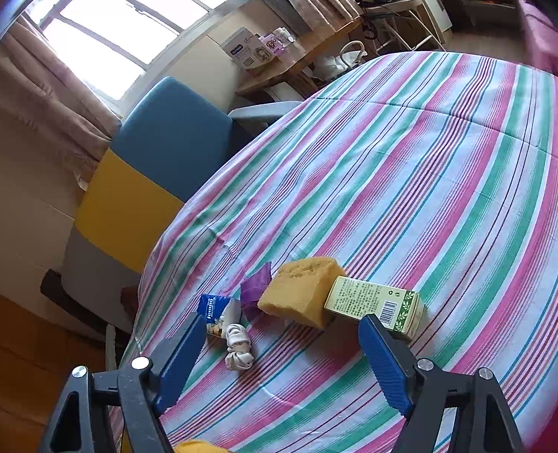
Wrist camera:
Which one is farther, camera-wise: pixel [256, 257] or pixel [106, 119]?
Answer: pixel [106, 119]
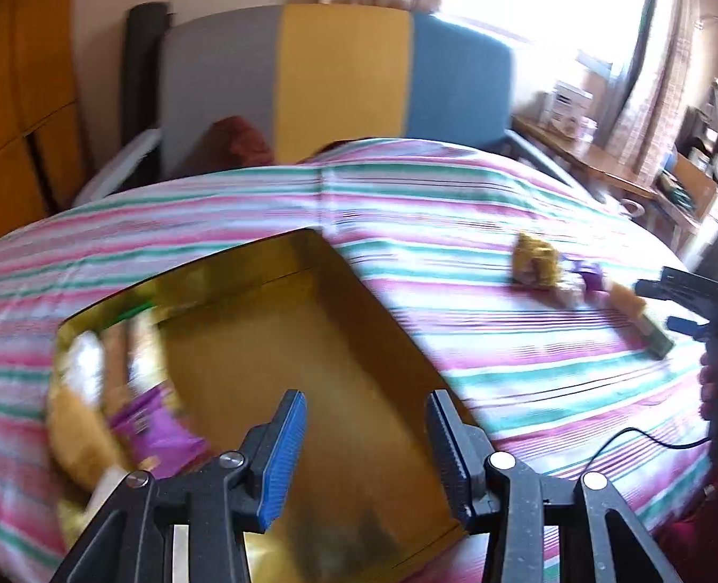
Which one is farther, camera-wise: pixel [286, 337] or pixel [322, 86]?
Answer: pixel [322, 86]
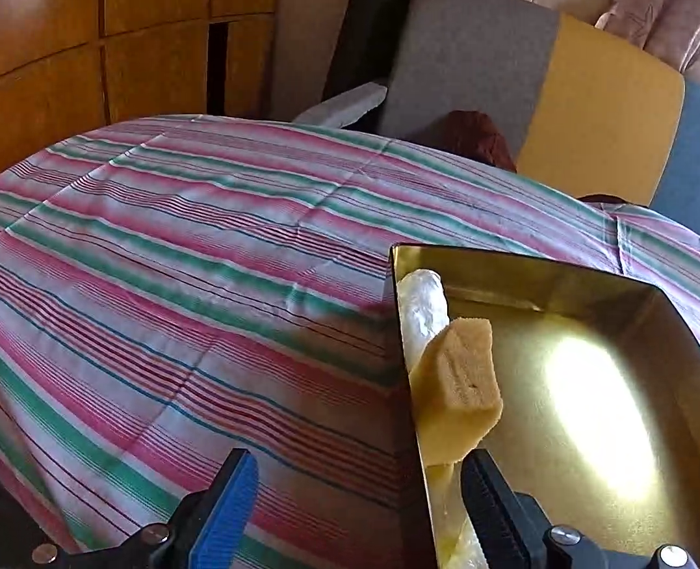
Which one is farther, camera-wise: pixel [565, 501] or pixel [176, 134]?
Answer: pixel [176, 134]
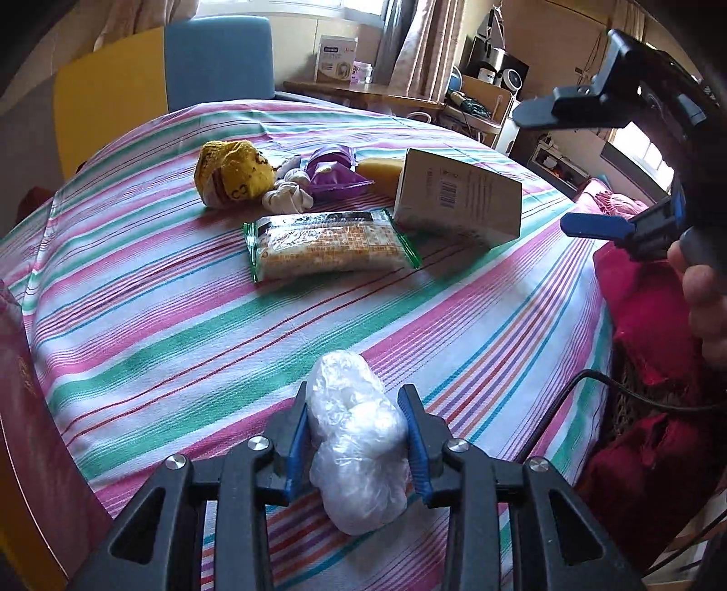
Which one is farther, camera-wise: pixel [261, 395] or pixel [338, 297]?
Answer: pixel [338, 297]
